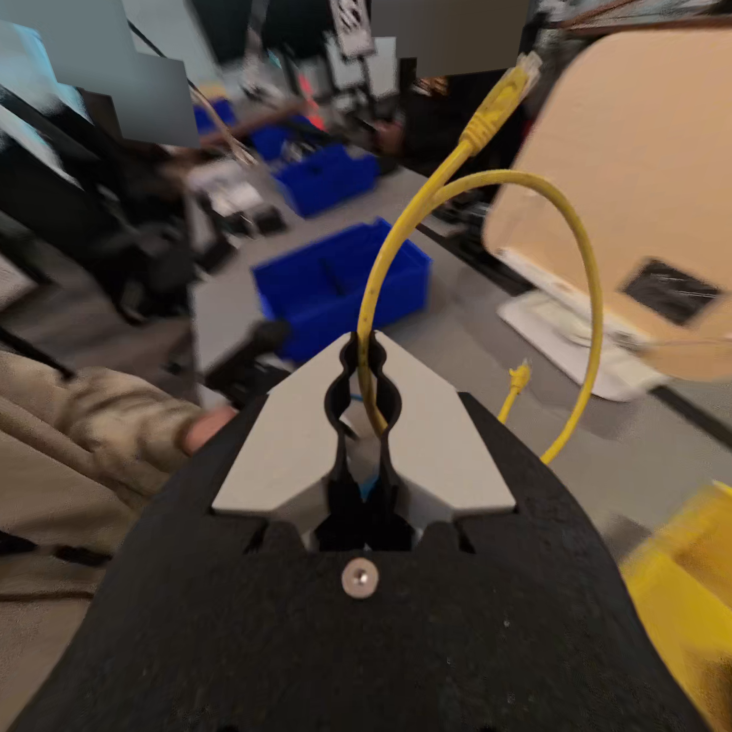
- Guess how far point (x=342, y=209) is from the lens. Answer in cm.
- Approximately 94.9 cm.
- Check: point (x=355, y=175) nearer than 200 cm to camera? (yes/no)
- Yes
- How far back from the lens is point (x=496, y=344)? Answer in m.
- Depth: 0.497 m.
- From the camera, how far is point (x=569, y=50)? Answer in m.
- The camera is 2.270 m from point (x=569, y=50).
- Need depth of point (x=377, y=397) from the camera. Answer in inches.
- Estimated at 4.4 in.
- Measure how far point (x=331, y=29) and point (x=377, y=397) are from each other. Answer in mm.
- It's about 4219 mm.
